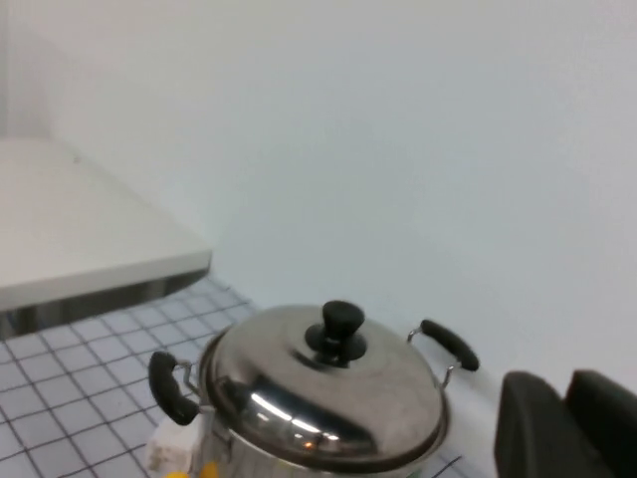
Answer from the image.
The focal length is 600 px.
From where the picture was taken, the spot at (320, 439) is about 45 centimetres away.
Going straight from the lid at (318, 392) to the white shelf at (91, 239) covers 55 centimetres.
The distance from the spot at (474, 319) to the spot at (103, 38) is 86 centimetres.
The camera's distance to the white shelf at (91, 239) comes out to 89 centimetres.
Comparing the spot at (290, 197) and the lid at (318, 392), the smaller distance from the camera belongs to the lid at (318, 392).
